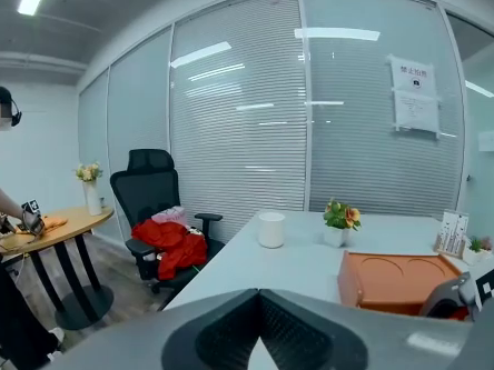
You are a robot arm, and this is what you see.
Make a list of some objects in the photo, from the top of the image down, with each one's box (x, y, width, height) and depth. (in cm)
black office chair: [110, 149, 114, 158]; 104.3 cm
potted flower plant: [323, 199, 39, 48]; 44.9 cm
pink cloth: [151, 206, 36, 21]; 109.3 cm
white cylindrical container: [258, 212, 27, 36]; 49.1 cm
red cloth: [131, 219, 76, 61]; 90.0 cm
white flower vase: [324, 226, 25, 22]; 47.9 cm

